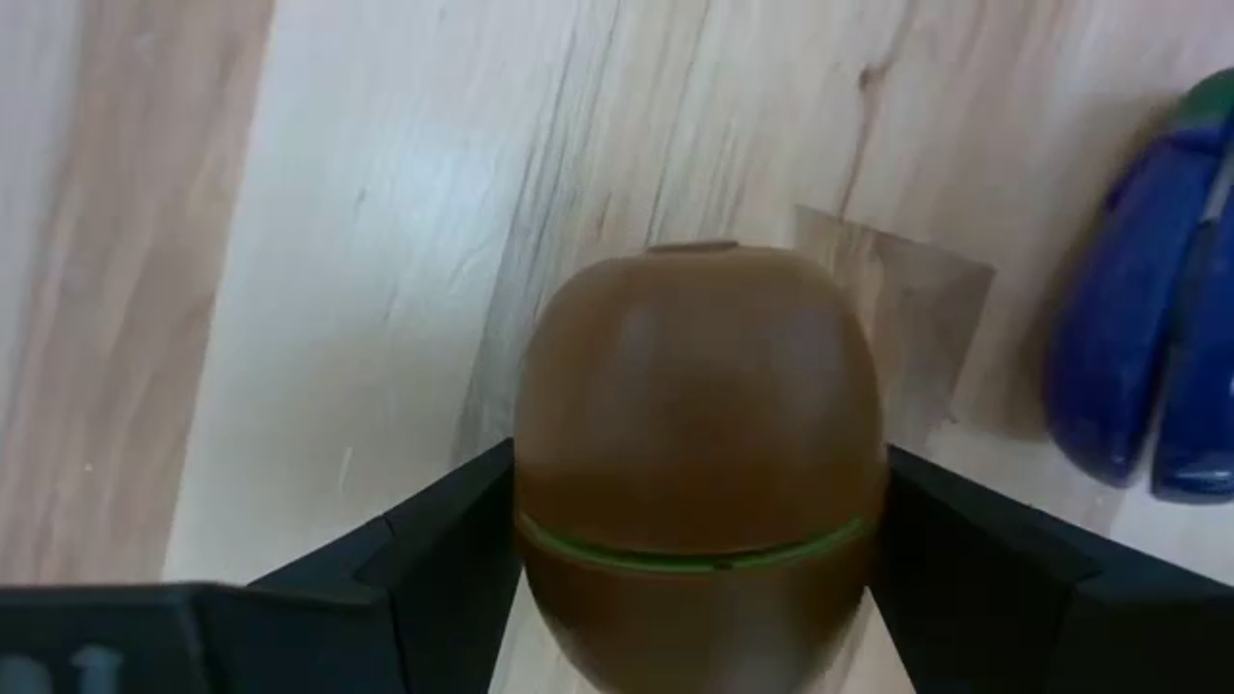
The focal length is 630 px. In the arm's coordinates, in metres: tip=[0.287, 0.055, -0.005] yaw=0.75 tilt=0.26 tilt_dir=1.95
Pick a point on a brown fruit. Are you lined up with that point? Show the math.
Brown fruit: pixel (697, 453)
Where the gripper would land: (680, 462)
Offset right in the picture ≈ -0.005 m (measured in the arm's xy plane; from this camera angle, the point appears right of the landing spot)
Offset up in the picture ≈ 0.012 m
Picture right, in the arm's axes = (cos(yaw), sin(yaw)) = (cos(0.75), sin(0.75)) = (0.732, 0.682)
Picture up, in the arm's axes = (-sin(yaw), cos(yaw)) = (-0.682, 0.732)
Move = offset right × picture right + offset up × picture up = -0.005 × (0.732, 0.682) + 0.012 × (-0.682, 0.732) = (-0.012, 0.005) m
Target = tip + move = (0.287, 0.055) + (-0.012, 0.005) = (0.275, 0.060) m
Distance to move = √((-0.012)² + 0.005²) = 0.013 m
Lined up (within 0.02 m)? 0.013 < 0.02, so yes
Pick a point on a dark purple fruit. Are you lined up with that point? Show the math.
Dark purple fruit: pixel (1148, 330)
Where the gripper would land: (680, 462)
Offset right in the picture ≈ 0.068 m
Offset up in the picture ≈ 0.024 m
Picture right, in the arm's axes = (cos(yaw), sin(yaw)) = (cos(0.75), sin(0.75)) = (0.732, 0.682)
Picture up, in the arm's axes = (-sin(yaw), cos(yaw)) = (-0.682, 0.732)
Move = offset right × picture right + offset up × picture up = 0.068 × (0.732, 0.682) + 0.024 × (-0.682, 0.732) = (0.033, 0.064) m
Target = tip + move = (0.287, 0.055) + (0.033, 0.064) = (0.320, 0.119) m
Distance to move = √(0.033² + 0.064²) = 0.072 m
Lined up (within 0.02 m)? 0.072 ≥ 0.02, so no
